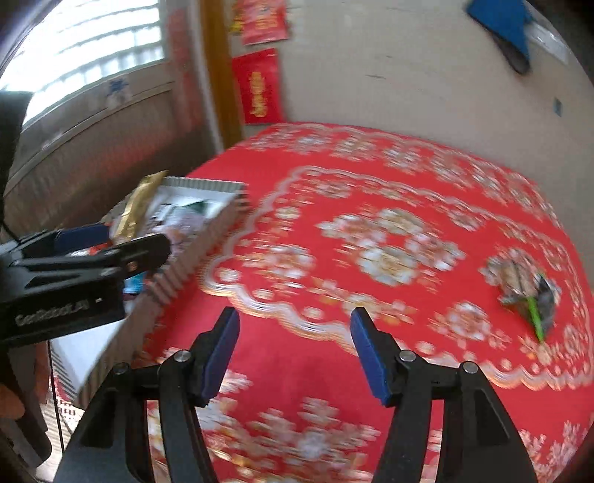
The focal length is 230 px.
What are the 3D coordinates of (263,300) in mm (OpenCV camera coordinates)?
(-28, 45, 203)

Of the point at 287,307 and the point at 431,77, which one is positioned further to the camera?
the point at 431,77

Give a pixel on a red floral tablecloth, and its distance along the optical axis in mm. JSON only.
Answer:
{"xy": [371, 223], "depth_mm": 265}

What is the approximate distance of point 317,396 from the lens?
0.141 metres

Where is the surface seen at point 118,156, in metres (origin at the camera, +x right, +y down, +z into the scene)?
(-0.441, -0.236, 0.408)

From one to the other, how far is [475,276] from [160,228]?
35.2 cm

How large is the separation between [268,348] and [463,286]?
20.1cm

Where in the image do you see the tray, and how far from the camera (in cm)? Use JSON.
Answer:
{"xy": [207, 241], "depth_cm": 24.2}

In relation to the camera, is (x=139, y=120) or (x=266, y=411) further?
(x=139, y=120)

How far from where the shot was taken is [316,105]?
1.866 ft

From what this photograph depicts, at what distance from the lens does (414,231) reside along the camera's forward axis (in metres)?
0.250

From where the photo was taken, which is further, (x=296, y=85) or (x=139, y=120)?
(x=296, y=85)

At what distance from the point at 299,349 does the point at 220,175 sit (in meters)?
0.343

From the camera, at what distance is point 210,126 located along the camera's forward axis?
2.111ft

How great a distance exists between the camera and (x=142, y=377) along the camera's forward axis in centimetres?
6.2

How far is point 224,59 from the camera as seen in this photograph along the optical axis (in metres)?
0.517

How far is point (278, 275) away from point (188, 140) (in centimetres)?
61.0

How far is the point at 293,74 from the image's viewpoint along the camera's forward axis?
0.523 metres

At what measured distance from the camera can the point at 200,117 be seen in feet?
1.965
